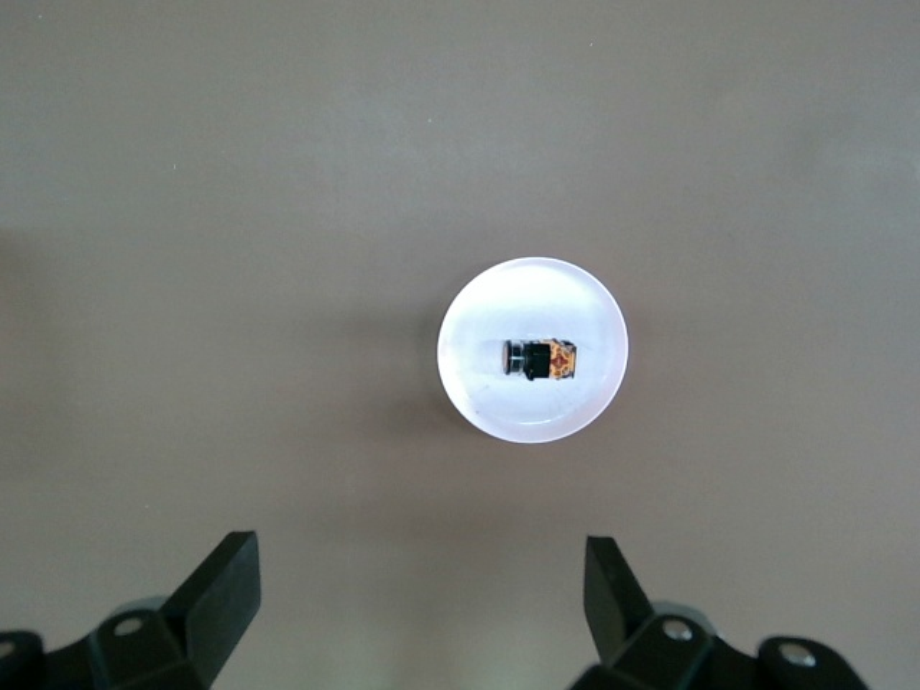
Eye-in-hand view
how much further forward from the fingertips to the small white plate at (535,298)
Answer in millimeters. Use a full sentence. Depth-wise, along the approach, the small white plate at (535,298) lies in front of the fingers by 392 millimeters.
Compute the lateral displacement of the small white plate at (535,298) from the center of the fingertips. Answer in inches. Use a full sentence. Measured sideways from the fingers, the position of the small white plate at (535,298) is 3.3 inches right.
